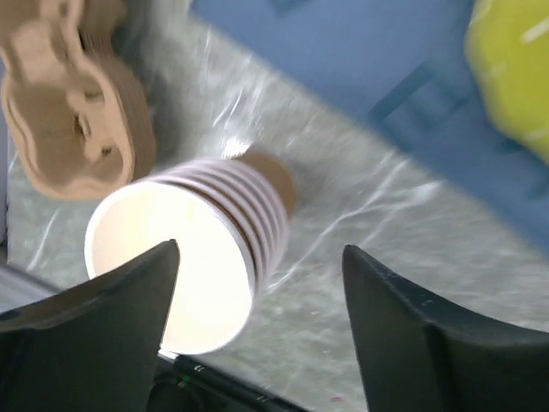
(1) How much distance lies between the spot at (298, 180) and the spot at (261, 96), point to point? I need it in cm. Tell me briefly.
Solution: Approximately 7.3 cm.
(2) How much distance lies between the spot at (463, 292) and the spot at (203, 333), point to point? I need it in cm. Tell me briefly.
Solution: Approximately 22.5 cm.
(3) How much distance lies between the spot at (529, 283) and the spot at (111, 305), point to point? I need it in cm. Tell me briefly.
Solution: Approximately 30.8 cm.
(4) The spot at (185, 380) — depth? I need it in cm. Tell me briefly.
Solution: 40.9 cm, roughly.
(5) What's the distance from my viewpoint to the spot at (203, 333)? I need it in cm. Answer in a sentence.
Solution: It's roughly 17.7 cm from the lens.
